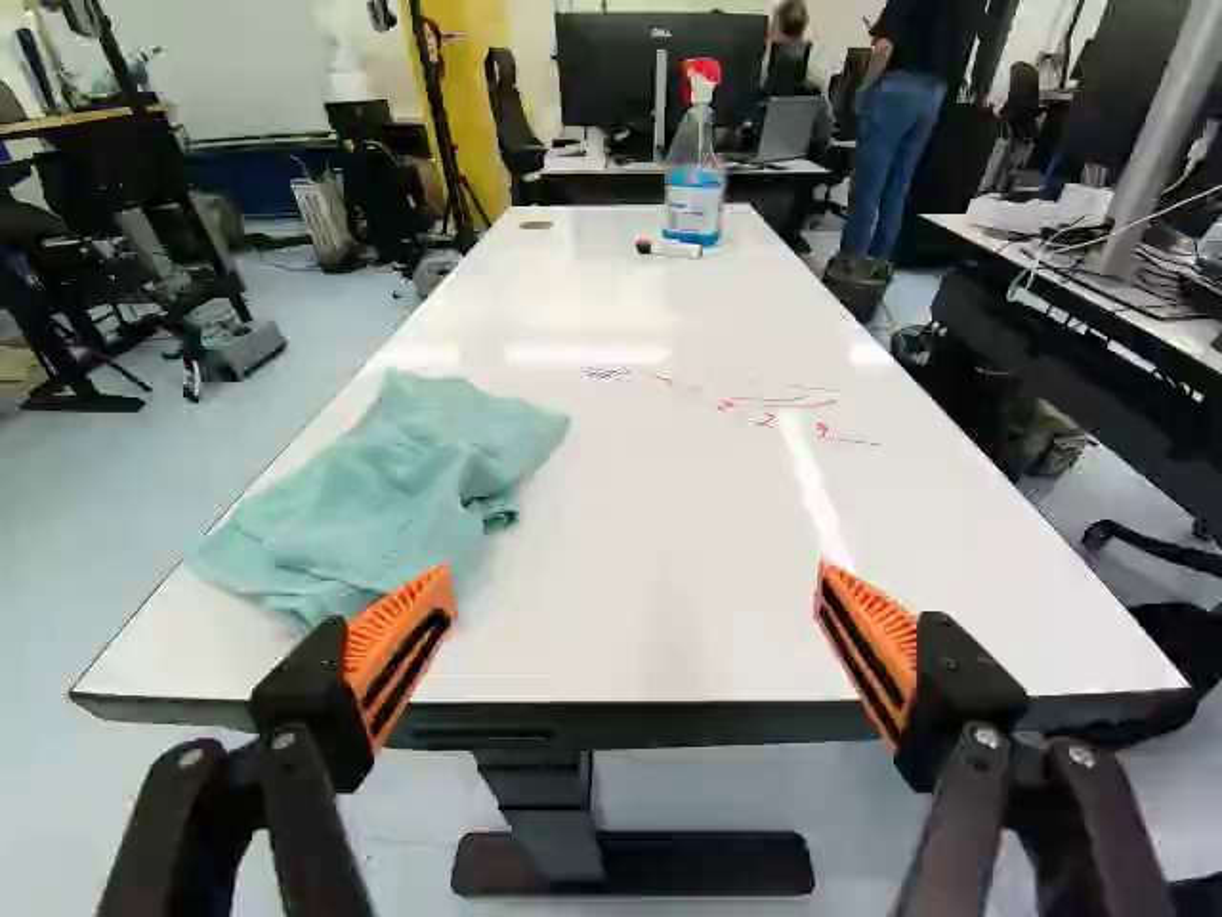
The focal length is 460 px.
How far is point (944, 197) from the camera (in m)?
2.790
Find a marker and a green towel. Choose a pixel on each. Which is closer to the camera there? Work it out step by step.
Marker: at (669, 251), depth: about 81.5 cm
Green towel: at (405, 488), depth: about 30.5 cm
Comparison: 30.5 < 81.5
Closer to the camera: green towel
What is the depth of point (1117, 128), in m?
0.685
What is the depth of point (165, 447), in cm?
167.9
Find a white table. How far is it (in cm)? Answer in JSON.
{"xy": [631, 497], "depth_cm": 33.5}
